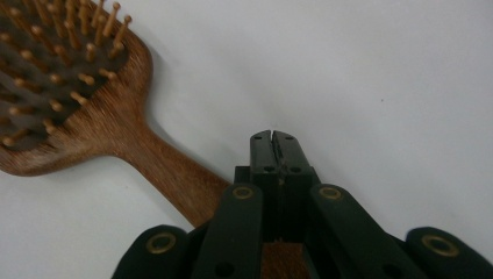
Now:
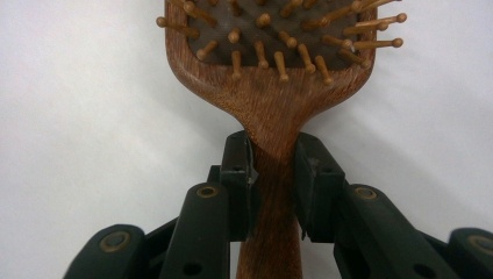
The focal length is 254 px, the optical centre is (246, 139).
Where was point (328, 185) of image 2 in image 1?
on the gripper
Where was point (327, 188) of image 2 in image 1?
on the gripper
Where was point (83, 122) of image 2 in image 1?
out of view
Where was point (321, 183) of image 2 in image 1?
on the gripper
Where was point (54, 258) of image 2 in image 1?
out of view
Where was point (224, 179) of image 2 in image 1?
on the gripper
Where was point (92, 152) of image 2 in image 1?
out of view
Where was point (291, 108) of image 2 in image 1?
moved
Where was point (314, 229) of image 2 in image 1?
on the gripper
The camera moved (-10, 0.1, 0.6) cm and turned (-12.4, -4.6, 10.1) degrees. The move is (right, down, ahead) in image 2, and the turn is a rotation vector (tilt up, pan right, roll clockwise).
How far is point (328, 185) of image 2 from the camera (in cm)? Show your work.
Same point in image 1: it moves with the camera, so can't triangulate
Depth ≈ 6.7 cm
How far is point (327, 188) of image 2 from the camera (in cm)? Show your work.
Same point in image 1: it moves with the camera, so can't triangulate
Depth ≈ 6.7 cm
